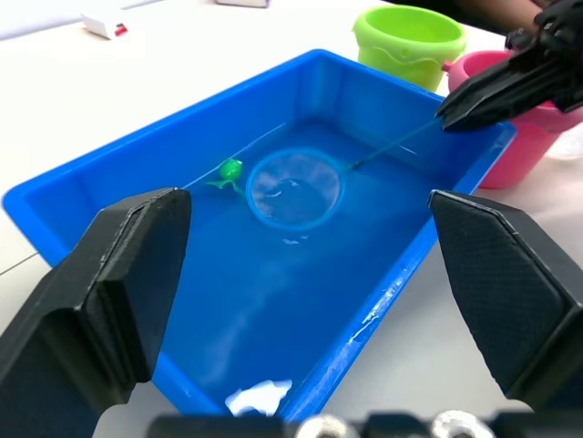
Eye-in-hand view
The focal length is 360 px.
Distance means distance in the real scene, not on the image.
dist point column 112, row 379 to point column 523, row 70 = 26 centimetres
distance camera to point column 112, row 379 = 6 centimetres
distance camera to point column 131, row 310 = 6 centimetres
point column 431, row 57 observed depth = 35 centimetres
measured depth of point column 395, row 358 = 20 centimetres
